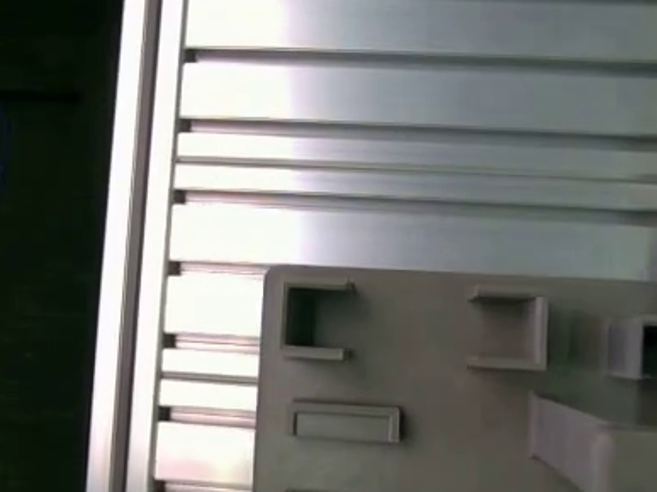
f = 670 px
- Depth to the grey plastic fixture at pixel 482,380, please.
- Roughly 33.8 cm.
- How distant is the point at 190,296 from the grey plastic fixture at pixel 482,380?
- Roughly 16.2 cm.
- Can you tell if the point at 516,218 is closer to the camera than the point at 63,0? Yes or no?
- Yes.
